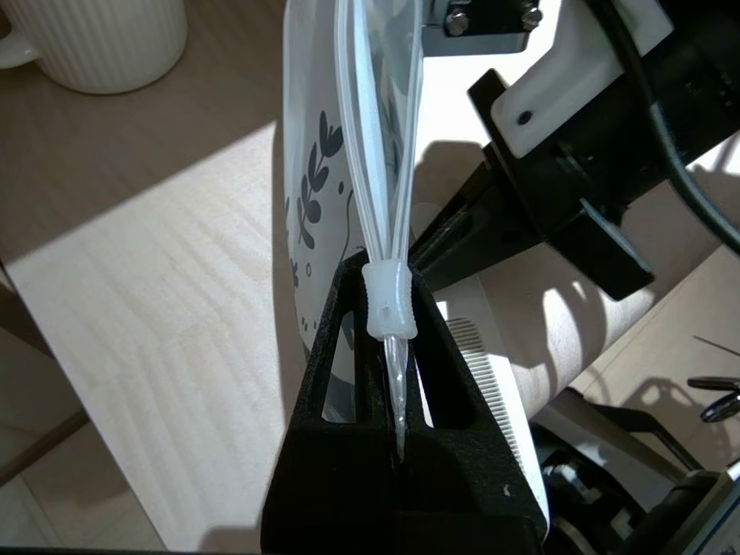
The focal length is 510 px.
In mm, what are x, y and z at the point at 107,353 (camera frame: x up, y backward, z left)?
(-35, -223, 120)

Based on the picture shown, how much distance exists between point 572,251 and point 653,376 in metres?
1.119

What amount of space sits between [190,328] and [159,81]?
0.506ft

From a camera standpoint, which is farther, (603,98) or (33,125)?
(33,125)

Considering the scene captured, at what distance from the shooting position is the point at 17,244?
237 mm

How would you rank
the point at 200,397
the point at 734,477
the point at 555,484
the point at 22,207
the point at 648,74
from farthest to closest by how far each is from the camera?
1. the point at 555,484
2. the point at 734,477
3. the point at 22,207
4. the point at 200,397
5. the point at 648,74

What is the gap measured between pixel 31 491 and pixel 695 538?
3.195ft

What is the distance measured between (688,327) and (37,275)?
130.4 cm

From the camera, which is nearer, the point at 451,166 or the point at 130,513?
the point at 451,166

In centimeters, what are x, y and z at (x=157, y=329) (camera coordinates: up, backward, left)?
(-2.4, -23.1, 9.9)

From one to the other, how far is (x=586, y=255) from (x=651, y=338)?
1145mm

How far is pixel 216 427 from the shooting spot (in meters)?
0.219

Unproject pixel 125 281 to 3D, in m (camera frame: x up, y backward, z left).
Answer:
(-0.002, -0.238, 0.118)

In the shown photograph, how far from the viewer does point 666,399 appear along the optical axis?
3.645ft

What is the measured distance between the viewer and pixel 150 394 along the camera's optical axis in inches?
8.64

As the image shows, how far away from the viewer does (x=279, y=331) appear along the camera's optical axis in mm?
239

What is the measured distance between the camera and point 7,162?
0.254m

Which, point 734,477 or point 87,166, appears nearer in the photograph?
point 87,166

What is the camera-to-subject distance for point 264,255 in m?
0.254

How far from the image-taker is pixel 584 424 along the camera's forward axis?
2.555 ft

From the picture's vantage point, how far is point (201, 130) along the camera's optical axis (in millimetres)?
279

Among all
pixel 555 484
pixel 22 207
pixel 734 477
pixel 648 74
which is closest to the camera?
pixel 648 74

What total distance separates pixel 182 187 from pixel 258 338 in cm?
9.2
